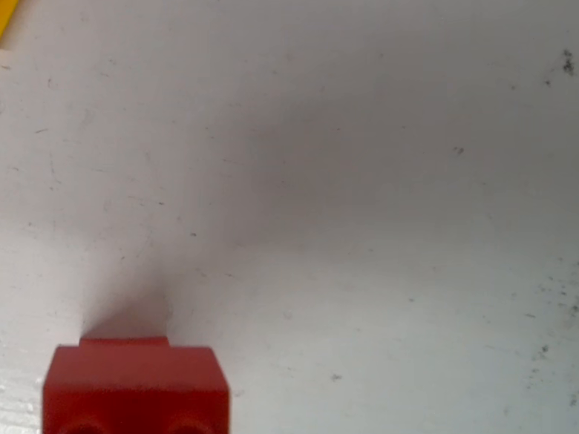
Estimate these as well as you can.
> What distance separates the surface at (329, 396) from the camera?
It's about 20.5cm away.
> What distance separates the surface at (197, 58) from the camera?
It's about 17.5cm away.
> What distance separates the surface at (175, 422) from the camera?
It's about 8.0cm away.
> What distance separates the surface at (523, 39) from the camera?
It's about 21.9cm away.
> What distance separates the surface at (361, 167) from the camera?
It's about 20.1cm away.
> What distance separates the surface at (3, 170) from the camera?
It's about 15.4cm away.
